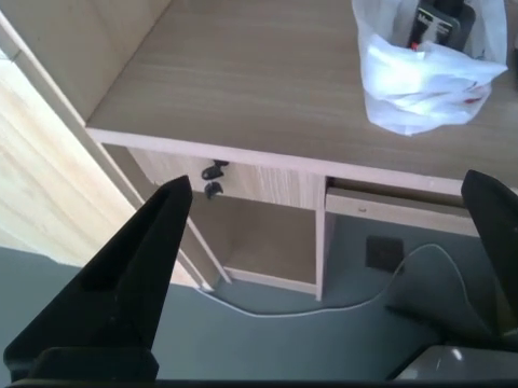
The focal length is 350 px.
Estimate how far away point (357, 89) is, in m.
0.466
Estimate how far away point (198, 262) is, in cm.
89.4
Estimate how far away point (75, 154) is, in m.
0.485
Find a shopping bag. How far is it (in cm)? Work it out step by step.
Position in the image: (421, 65)
Endpoints: (362, 67), (505, 67)
Size in pixels = 505 - 362 = 143 px
Real size ~ 15.3 cm
Distance from the camera = focal length * real size / size in pixels = 350 * 15.3 / 143 = 37.4 cm
